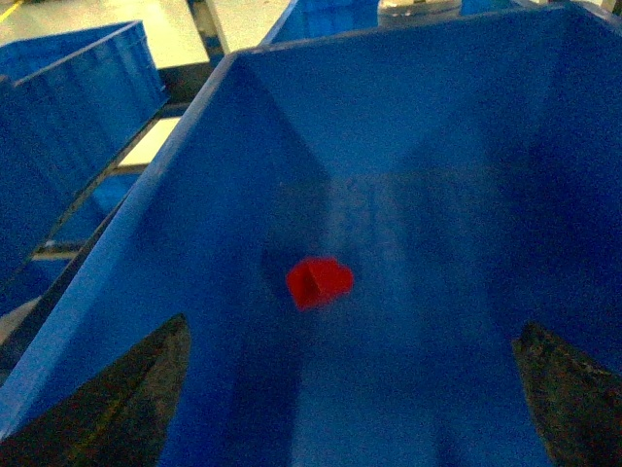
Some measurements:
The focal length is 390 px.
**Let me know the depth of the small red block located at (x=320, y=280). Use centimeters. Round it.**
The depth is 37 centimeters.

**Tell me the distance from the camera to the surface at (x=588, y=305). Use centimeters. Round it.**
33 centimeters.

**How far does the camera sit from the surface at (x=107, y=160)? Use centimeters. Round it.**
It's about 67 centimeters away.

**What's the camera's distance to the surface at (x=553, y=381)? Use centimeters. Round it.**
It's 8 centimeters away.

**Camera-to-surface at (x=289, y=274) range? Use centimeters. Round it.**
Around 38 centimeters.

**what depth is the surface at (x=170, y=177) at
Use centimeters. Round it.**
Around 25 centimeters.

